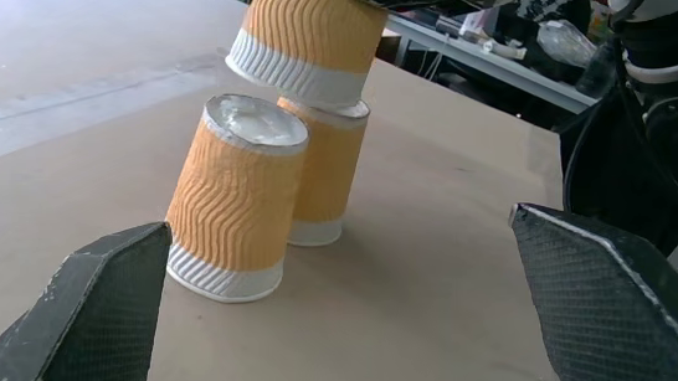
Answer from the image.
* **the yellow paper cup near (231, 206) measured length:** 10.2 cm
